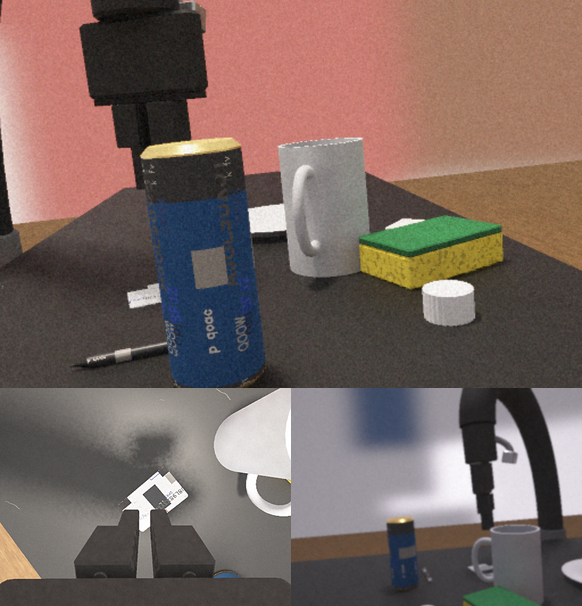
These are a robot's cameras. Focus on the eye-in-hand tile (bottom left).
Can you tell how far the surface at (144, 573) is from the camera?
Roughly 257 millimetres from the viewpoint.
Can you tell how far the card near (155, 496) is from the camera?
Roughly 227 millimetres from the viewpoint.
Can you tell how far the surface at (11, 482) is from the camera?
Roughly 228 millimetres from the viewpoint.
